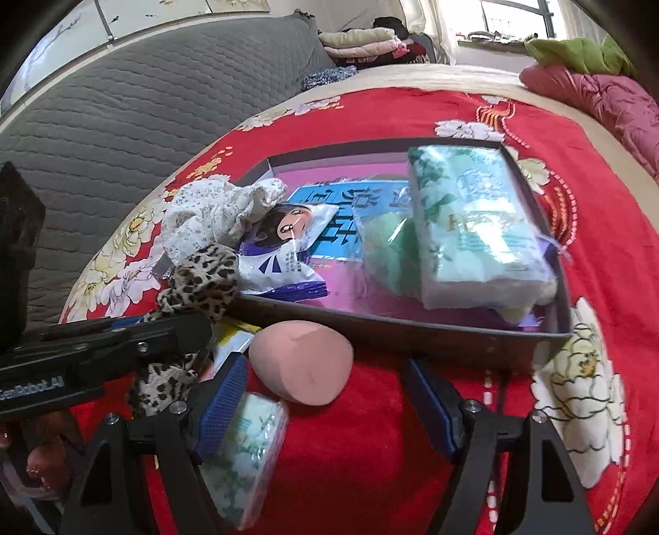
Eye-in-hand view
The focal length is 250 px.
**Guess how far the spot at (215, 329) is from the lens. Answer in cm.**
Roughly 15 cm from the viewpoint.

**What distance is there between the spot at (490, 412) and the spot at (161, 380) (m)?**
Somewhere around 0.13 m.

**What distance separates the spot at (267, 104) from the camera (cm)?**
That's 83 cm.

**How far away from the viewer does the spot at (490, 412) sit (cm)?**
About 6 cm from the camera.

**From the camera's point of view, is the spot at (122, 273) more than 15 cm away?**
yes

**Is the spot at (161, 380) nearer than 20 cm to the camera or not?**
yes

